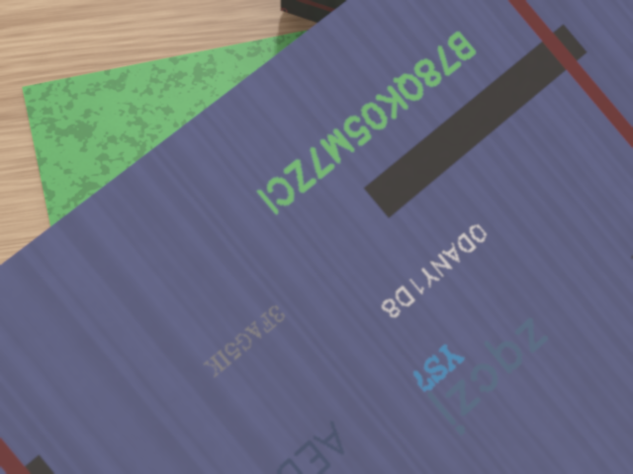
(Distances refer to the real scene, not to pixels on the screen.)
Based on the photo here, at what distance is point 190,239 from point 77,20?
263 millimetres

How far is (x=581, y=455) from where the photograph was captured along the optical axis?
178 mm

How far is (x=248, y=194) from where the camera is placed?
175 millimetres

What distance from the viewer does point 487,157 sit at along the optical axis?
18.3 centimetres

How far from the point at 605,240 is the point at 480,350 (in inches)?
0.95

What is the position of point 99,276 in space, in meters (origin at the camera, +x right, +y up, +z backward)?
(-0.027, -0.005, -0.169)

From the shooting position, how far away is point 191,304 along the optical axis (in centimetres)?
17.1

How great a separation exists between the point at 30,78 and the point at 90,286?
25.1 centimetres

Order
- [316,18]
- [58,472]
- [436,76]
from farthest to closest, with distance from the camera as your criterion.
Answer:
[316,18] → [436,76] → [58,472]

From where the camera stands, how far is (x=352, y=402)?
172 millimetres

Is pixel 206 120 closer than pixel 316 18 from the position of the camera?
Yes

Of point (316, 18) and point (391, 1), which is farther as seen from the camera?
point (316, 18)

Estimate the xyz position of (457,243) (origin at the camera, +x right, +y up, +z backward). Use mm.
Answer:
(19, -1, -180)

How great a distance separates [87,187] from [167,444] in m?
0.227

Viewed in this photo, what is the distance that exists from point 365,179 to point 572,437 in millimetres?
44

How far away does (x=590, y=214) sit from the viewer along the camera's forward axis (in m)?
0.185

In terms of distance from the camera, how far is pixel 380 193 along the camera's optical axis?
7.04 inches

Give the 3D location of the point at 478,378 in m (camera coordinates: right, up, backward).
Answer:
(0.021, -0.019, -0.177)

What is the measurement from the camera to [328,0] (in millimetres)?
408

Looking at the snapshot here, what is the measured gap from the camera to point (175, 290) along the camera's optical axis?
0.170 metres

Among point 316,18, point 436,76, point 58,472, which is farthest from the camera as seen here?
point 316,18

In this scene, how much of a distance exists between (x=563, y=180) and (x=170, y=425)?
0.063m
